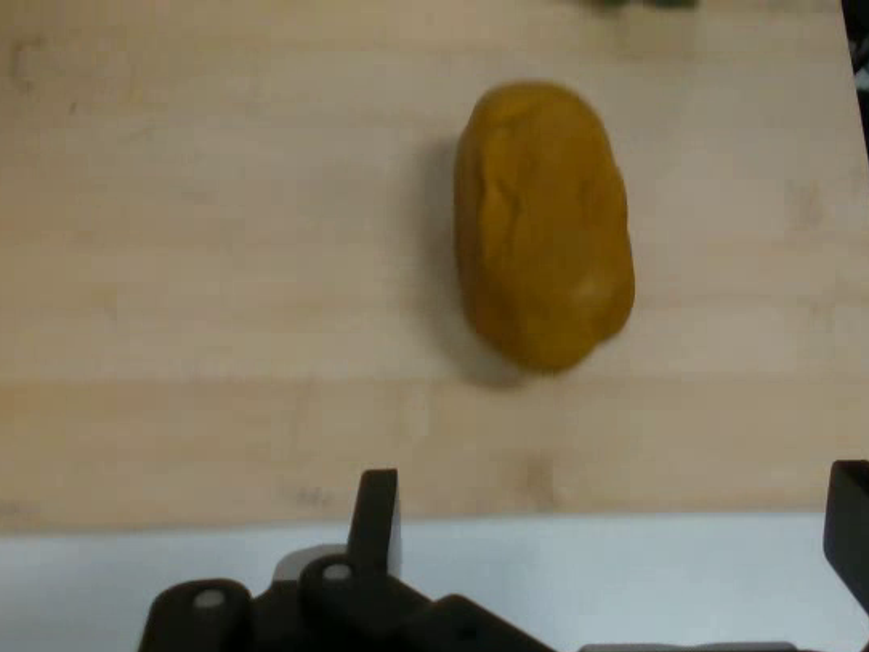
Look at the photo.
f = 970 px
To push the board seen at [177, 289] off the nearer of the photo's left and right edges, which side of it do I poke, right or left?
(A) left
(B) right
(B)
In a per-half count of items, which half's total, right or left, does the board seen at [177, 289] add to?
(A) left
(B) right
(A)
